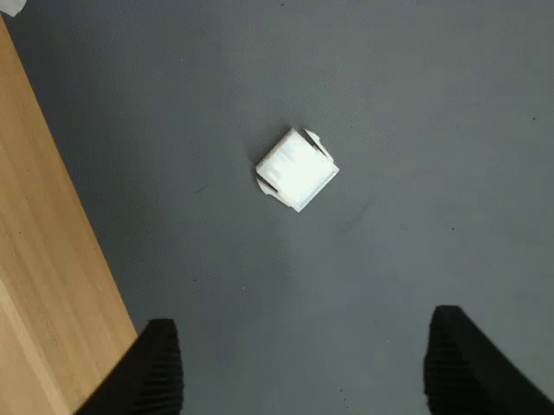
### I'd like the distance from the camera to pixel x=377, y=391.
Looks like 24.4 cm.

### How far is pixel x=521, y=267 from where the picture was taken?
It's 23.4 cm away.

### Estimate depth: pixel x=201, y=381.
About 23.4 cm from the camera.

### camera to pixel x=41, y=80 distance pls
Somewhere near 19.1 cm.

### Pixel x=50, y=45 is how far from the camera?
About 18.8 cm.

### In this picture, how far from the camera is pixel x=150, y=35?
Close to 19.2 cm.

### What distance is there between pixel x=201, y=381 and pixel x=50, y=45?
My estimate is 15.0 cm.

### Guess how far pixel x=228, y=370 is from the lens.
Close to 23.4 cm.

